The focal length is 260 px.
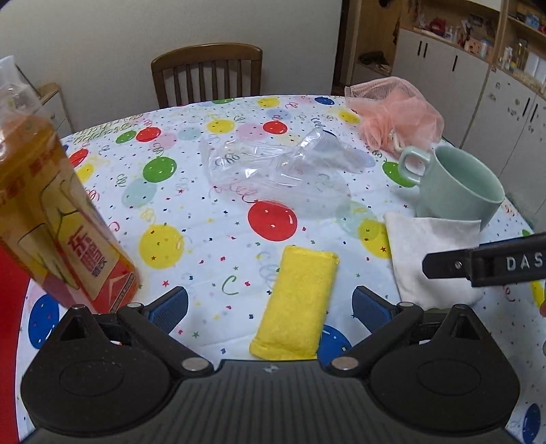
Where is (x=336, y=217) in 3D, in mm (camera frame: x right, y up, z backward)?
(61, 9, -233)

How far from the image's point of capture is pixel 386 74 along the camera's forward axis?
1992 millimetres

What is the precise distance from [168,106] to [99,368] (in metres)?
1.096

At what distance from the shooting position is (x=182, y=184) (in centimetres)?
25.7

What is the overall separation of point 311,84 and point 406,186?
1.039 metres

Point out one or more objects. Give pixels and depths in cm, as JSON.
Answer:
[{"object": "orange drink bottle", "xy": [51, 204], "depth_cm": 8.7}]

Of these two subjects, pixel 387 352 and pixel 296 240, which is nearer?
pixel 387 352

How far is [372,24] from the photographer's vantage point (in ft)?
6.544

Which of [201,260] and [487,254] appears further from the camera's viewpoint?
[201,260]

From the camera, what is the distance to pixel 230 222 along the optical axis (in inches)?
8.83

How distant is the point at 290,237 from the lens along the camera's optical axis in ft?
0.706

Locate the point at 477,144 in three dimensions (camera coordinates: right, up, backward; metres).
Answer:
(1.512, 0.603, -1.342)

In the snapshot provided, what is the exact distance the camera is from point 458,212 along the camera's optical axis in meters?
0.175

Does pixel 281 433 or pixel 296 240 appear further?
pixel 296 240

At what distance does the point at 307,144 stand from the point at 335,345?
19.5cm

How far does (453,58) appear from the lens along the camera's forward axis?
123.4cm

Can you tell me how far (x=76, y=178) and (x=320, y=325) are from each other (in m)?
0.170

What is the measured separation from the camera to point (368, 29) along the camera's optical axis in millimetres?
2047
